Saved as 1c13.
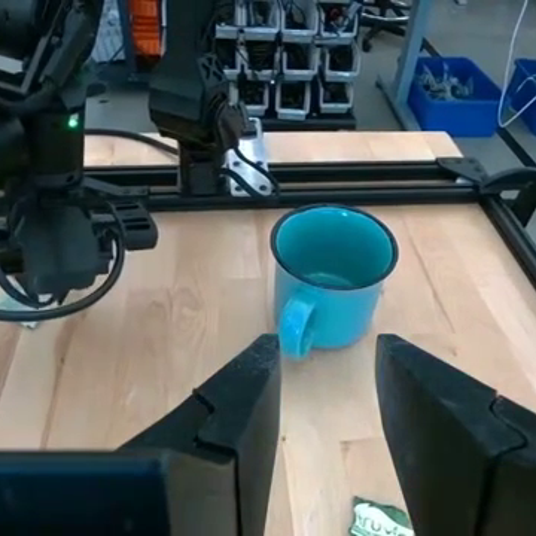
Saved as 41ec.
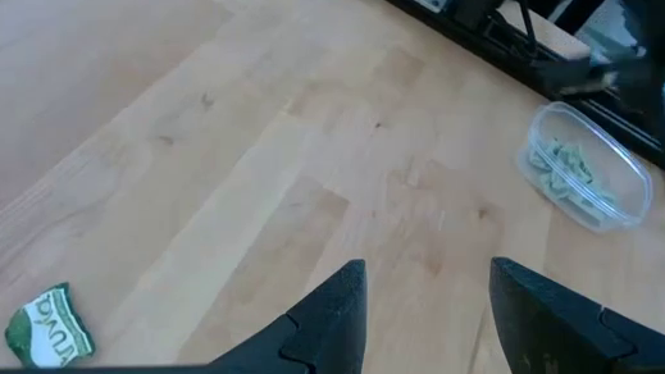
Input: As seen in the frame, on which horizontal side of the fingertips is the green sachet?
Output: left
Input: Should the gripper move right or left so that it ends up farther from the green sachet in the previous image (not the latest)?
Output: left
